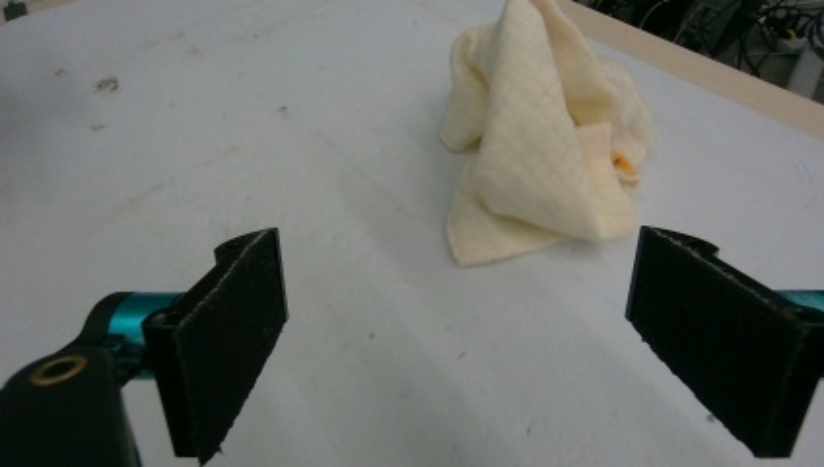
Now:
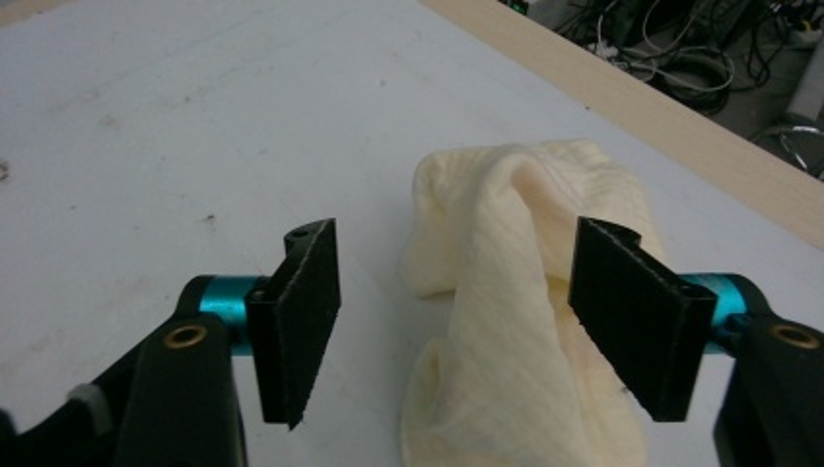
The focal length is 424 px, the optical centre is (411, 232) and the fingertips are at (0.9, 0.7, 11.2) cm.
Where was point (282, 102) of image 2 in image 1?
[333, 36]
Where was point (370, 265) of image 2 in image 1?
[414, 134]
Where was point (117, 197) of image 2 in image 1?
[206, 98]
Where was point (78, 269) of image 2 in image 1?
[181, 142]
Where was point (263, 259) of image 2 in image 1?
[329, 134]
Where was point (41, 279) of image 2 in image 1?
[153, 148]
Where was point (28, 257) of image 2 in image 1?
[141, 136]
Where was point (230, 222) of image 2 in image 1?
[299, 111]
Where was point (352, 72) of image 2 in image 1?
[389, 16]
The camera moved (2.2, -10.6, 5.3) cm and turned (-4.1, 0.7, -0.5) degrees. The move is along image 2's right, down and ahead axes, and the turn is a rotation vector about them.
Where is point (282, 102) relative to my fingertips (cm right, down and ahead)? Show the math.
Same point in image 1: (333, 36)
Lens distortion: small
Corrected for the turn = (333, 36) rotated by (4.1, -0.7, 0.5) degrees = (327, -3)
Disparity in y = -3 - 102 = -105 px
Pixels from centre = -3 - 232 = -235 px
Depth = (focal length * move down - pixels from centre * move ahead) / disparity = (424 * (-10.6) - (-235) * 5.3) / (-105) = (-4494.4 - (-1245.5)) / (-105) = -3248.9 / (-105) = 30.9 cm
Right of the camera = (x - centre x) * depth / focal length = (282 - 411) * 30.9 / 424 = -9.4 cm
Down from the camera = (y - centre y) * depth / focal length = (102 - 232) * 30.9 / 424 = -9.5 cm
Offset = (right, down, depth) - fingertips = (-9.4, -9.5, 30.9) - (0.9, 0.7, 11.2) = (-10.3, -10.2, 19.7) cm
Between the fingers? no
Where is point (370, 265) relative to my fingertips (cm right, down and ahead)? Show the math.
Same point in image 1: (414, 134)
Lens distortion: small
Corrected for the turn = (414, 134) rotated by (4.1, -0.7, 0.5) degrees = (410, 101)
Disparity in y = 101 - 265 = -164 px
Pixels from centre = 101 - 232 = -131 px
Depth = (focal length * move down - pixels from centre * move ahead) / disparity = (424 * (-10.6) - (-131) * 5.3) / (-164) = (-4494.4 - (-694.3)) / (-164) = -3800.1 / (-164) = 23.2 cm
Right of the camera = (x - centre x) * depth / focal length = (370 - 411) * 23.2 / 424 = -2.2 cm
Down from the camera = (y - centre y) * depth / focal length = (265 - 232) * 23.2 / 424 = 1.8 cm
Offset = (right, down, depth) - fingertips = (-2.2, 1.8, 23.2) - (0.9, 0.7, 11.2) = (-3.1, 1.1, 12.0) cm
Between the fingers? no
